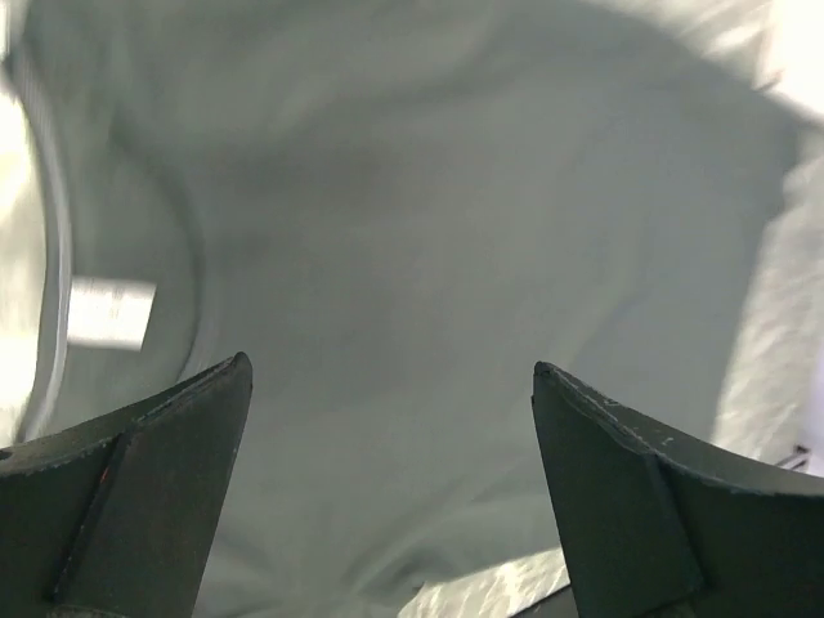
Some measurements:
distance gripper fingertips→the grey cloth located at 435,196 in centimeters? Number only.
17.3
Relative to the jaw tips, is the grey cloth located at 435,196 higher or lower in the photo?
higher
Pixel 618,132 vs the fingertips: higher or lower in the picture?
higher
